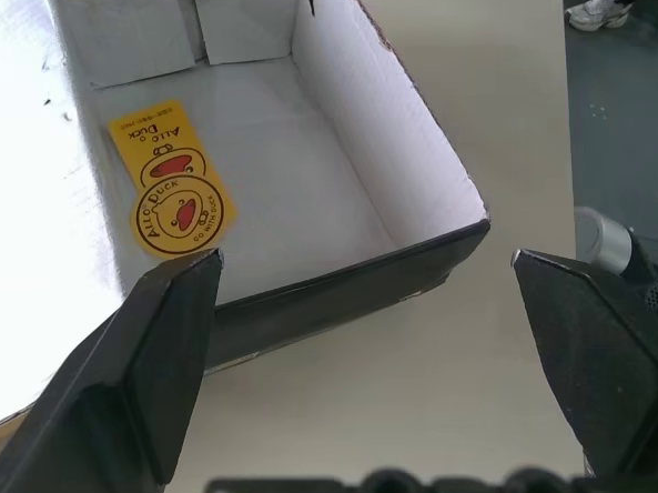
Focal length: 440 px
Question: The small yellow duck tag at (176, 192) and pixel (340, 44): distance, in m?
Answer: About 0.109 metres apart.

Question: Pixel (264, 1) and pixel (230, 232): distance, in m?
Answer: About 0.125 metres apart.

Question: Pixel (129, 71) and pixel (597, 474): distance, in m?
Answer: About 0.255 metres apart.

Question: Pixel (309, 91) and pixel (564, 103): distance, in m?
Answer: About 0.175 metres apart.

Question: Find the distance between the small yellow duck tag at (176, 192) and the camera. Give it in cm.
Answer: That's 21.7 centimetres.

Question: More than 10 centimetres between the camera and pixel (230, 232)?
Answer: Yes

